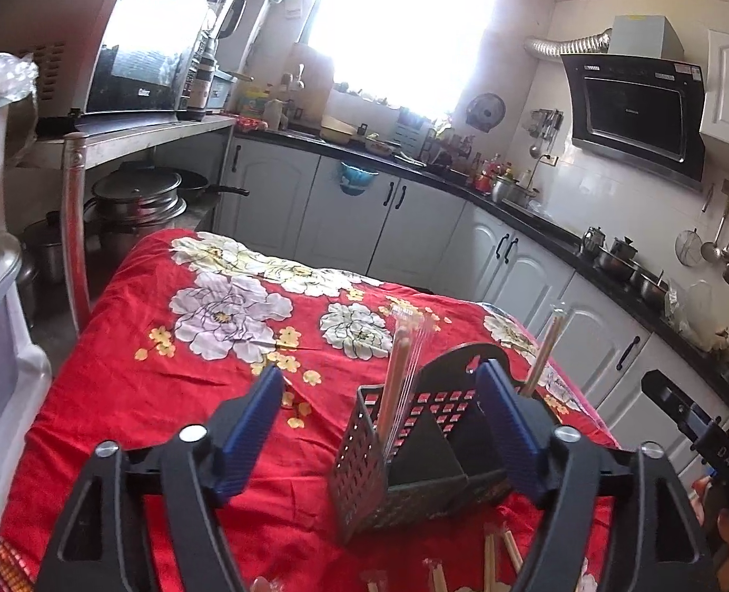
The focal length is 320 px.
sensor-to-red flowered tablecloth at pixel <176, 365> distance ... 11.8 inches
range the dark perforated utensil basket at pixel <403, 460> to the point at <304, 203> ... 54.4 inches
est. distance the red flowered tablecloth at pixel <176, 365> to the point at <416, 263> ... 62.8 inches
